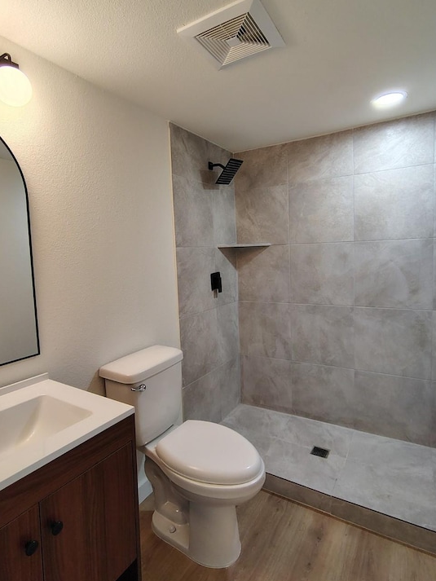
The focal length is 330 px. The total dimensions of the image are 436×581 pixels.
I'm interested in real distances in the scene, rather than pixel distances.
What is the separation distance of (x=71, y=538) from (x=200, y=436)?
0.70m

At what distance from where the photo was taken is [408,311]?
2230 mm

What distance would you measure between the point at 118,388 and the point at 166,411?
303 millimetres

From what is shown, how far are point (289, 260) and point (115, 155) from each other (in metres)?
1.52

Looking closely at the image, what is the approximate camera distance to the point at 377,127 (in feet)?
7.15

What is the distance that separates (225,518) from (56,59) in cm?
212

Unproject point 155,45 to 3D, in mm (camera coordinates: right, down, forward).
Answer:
(-251, -979, 1255)

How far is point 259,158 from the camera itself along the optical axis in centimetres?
263

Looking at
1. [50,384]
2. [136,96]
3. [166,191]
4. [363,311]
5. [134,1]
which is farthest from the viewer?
[363,311]

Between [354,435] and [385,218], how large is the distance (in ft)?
5.09

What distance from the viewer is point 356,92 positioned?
5.70ft

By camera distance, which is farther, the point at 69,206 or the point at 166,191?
the point at 166,191

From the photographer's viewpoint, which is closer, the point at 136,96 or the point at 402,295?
the point at 136,96

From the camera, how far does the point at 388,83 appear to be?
1657mm

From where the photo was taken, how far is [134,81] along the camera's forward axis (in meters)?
1.52

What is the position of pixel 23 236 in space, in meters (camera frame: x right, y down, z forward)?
(-0.79, -0.22, 1.29)

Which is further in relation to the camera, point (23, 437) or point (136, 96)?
point (136, 96)

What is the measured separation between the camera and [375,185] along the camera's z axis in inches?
87.6

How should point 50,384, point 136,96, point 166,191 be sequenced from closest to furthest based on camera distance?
1. point 50,384
2. point 136,96
3. point 166,191

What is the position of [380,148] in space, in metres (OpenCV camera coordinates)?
(1.09, -0.96, 2.19)

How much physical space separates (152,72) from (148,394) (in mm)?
1511

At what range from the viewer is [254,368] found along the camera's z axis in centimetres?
286

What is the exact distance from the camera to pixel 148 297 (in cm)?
190
